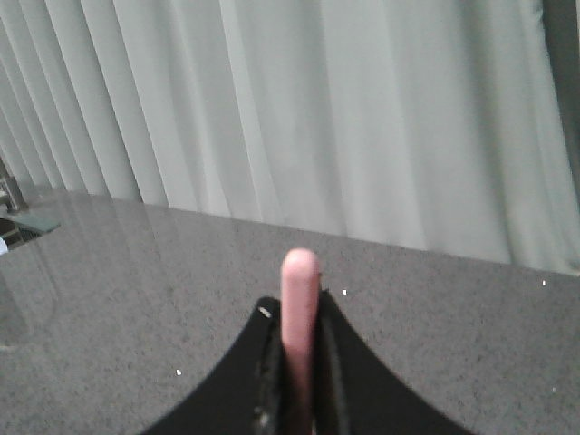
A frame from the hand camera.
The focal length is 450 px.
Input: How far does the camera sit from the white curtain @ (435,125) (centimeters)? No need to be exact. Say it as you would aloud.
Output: fifty-seven centimetres
